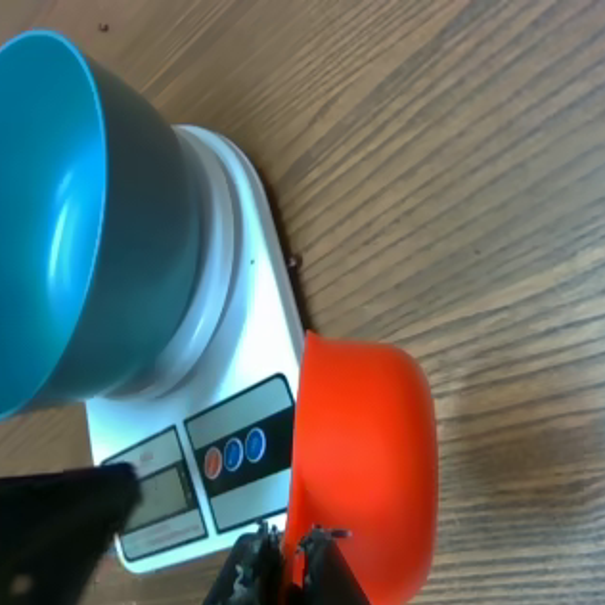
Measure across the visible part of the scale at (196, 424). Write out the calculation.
Actual size ≈ 20.9 cm
Edges: (177, 562), (217, 135)
Size in pixels = sqrt((217 - 177)^2 + (562 - 135)^2) = 429 px
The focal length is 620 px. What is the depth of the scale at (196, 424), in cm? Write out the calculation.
Depth = focal length * actual size / size in pixels = 620 * 20.9 / 429 = 30.2 cm
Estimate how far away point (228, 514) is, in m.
0.284
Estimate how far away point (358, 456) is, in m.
0.122
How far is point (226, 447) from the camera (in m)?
0.284
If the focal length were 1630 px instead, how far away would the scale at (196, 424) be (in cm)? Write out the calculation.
Depth = focal length * actual size / size in pixels = 1630 * 20.9 / 429 = 79.4 cm
